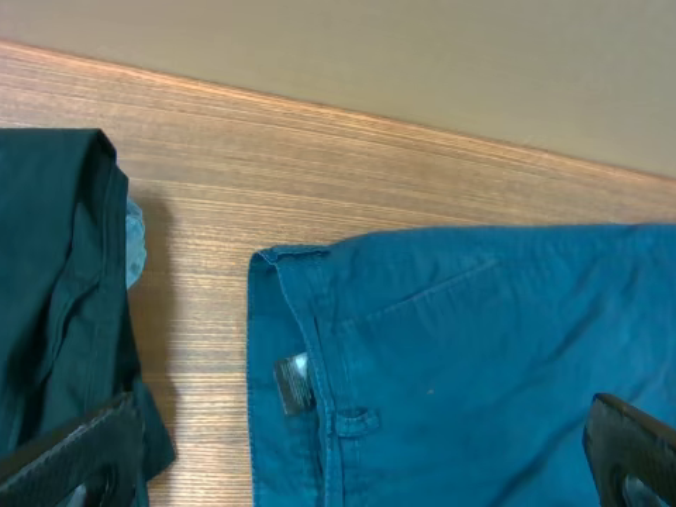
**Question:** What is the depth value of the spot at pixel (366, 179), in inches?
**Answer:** The depth is 15.2 inches.

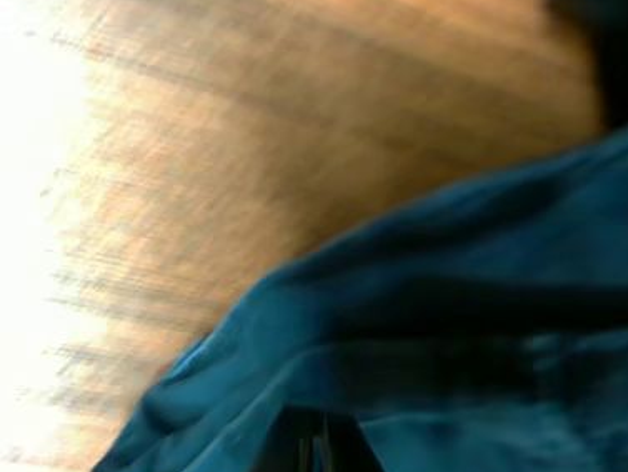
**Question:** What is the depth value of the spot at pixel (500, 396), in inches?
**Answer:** The depth is 4.6 inches.

